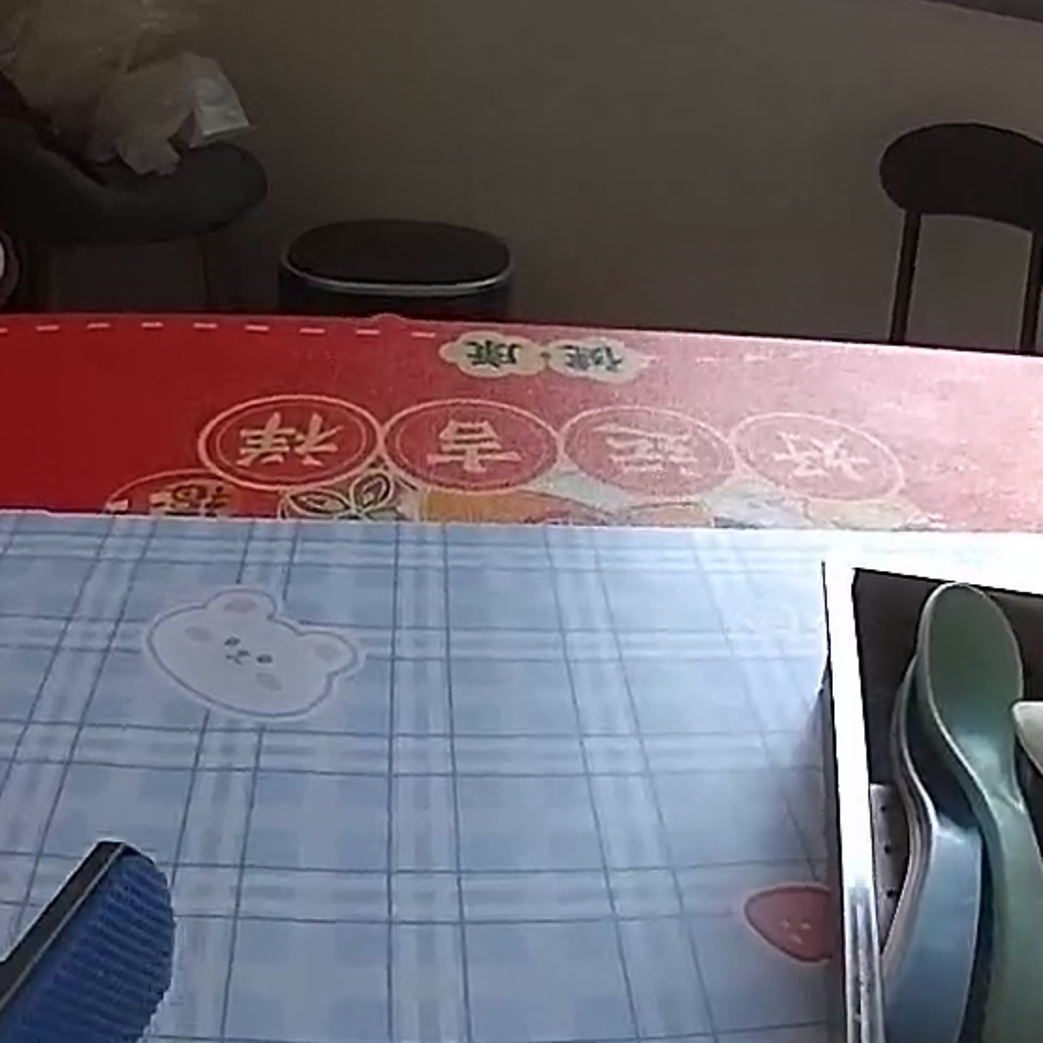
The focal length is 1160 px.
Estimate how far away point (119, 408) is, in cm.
45.8
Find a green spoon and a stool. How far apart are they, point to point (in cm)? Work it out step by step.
Green spoon: pixel (966, 641), depth ~ 30.9 cm
Stool: pixel (350, 267), depth ~ 108.5 cm
Offset in the image plane ~ 45.5 cm
Depth offset = 108.5 - 30.9 = 77.6 cm
Distance = sqrt(offset in the image plane**2 + depth offset**2) = sqrt(45.5**2 + 77.6**2) = 90.0 cm
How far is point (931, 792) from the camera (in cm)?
27.1
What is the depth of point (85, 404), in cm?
46.1
